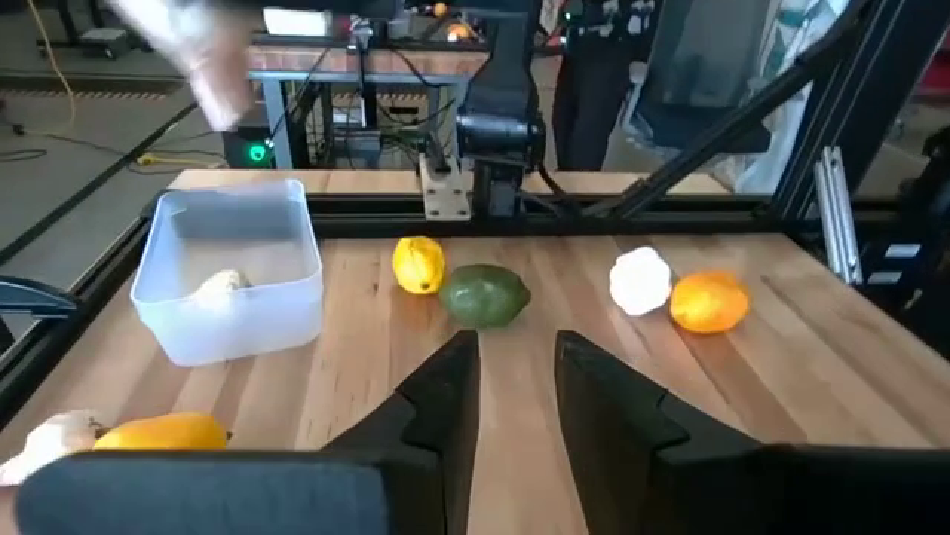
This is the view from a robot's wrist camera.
1. how wide would u say the garlic bulb at (641, 275) is
About 57 millimetres across.
2. Compared to 35 millimetres, is the yellow lemon at (417, 254) wider? Return a boolean.
true
3. Does the green fruit surpass 90 millimetres in width? Return a boolean.
false
